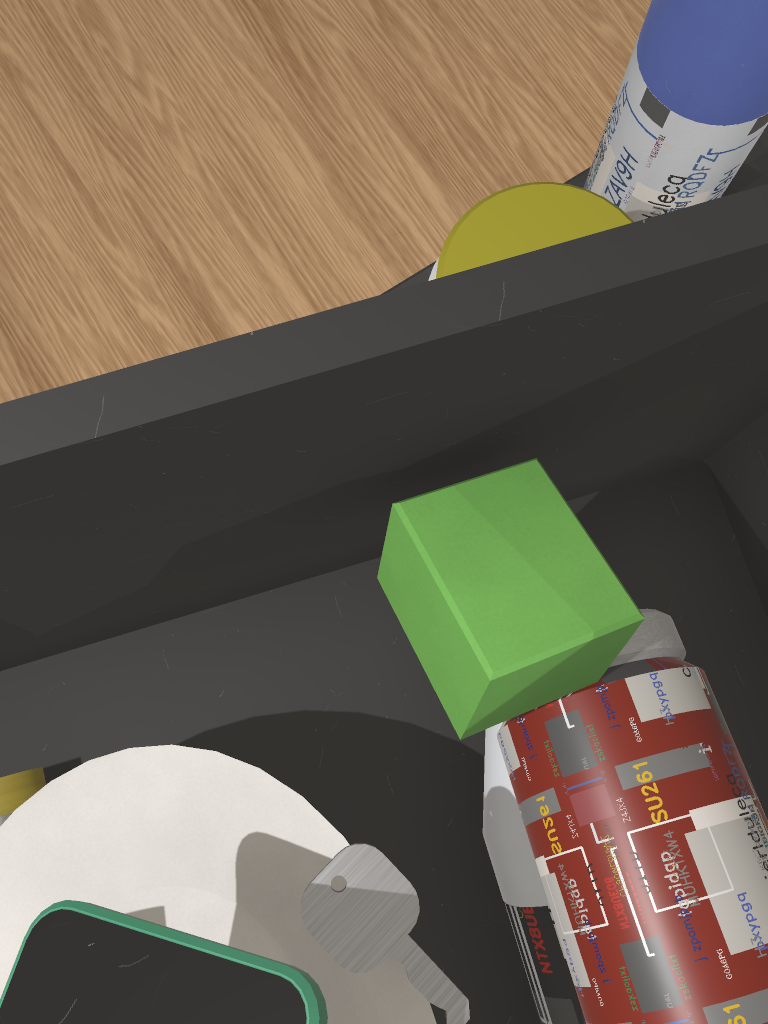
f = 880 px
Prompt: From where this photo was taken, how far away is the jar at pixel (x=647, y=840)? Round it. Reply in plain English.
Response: Maybe 22 centimeters.

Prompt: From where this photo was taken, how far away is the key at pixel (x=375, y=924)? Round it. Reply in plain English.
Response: Maybe 22 centimeters.

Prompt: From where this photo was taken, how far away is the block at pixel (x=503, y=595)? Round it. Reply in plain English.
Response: Maybe 21 centimeters.

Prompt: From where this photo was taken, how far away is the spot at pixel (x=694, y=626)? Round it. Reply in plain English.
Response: Maybe 36 centimeters.

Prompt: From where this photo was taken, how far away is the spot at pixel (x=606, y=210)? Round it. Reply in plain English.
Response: Maybe 27 centimeters.

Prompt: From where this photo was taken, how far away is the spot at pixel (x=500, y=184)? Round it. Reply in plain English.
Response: Maybe 132 centimeters.

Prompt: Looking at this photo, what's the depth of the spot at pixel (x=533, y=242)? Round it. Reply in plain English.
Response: 27 centimeters.

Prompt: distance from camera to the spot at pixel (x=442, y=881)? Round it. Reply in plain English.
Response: Its depth is about 34 centimeters.

